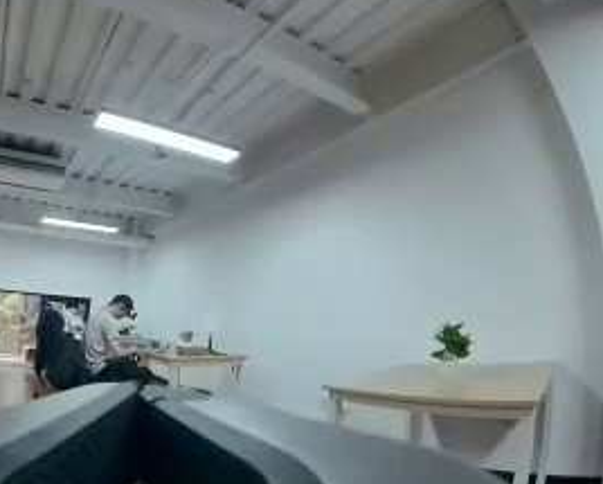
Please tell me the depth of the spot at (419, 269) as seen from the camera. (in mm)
~2505 mm.
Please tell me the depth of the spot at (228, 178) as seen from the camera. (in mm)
~3673 mm.
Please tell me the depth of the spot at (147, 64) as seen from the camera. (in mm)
~2126 mm.
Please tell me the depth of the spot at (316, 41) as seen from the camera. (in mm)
~2292 mm.
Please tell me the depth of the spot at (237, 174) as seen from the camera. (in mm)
~3711 mm.
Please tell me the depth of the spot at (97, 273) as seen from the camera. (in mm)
~4476 mm.
